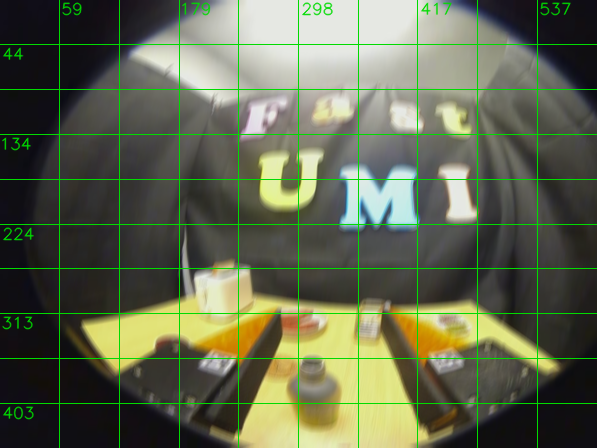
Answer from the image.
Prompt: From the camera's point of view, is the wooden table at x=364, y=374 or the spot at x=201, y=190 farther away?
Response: the spot at x=201, y=190

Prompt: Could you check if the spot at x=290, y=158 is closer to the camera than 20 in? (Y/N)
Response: N

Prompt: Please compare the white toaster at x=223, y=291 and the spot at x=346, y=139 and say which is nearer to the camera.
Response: the white toaster at x=223, y=291

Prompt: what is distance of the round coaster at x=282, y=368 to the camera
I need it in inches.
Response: roughly 12.2 in

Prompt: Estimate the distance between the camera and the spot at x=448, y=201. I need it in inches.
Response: roughly 26.0 in

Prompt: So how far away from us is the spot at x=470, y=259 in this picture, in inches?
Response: roughly 23.4 in

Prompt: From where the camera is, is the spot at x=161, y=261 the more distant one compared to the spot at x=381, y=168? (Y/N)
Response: Y

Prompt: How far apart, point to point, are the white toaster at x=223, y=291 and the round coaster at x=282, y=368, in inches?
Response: roughly 13.3 in

